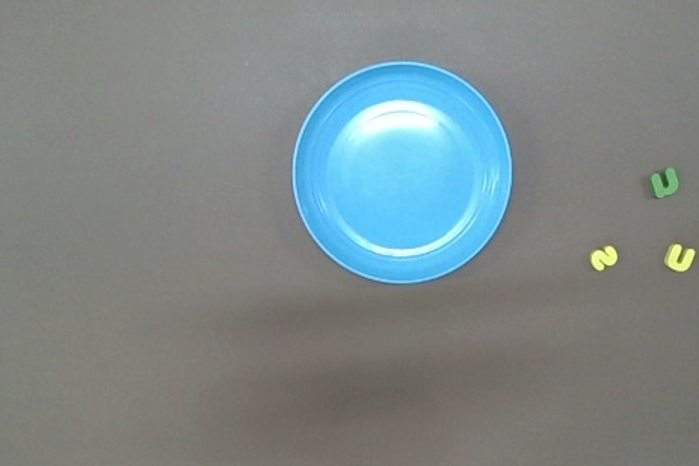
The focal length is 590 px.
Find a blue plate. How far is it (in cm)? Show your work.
Pixel: (403, 166)
Edge pixels: (402, 62), (402, 282)
Size in pixels = 282 - 62 = 220 px
Physical size ~ 19.7 cm
Depth = focal length * physical size / size in pixels = 590 * 19.7 / 220 = 52.8 cm
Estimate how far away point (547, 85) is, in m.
0.534
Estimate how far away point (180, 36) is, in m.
0.523
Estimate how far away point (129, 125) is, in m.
0.539
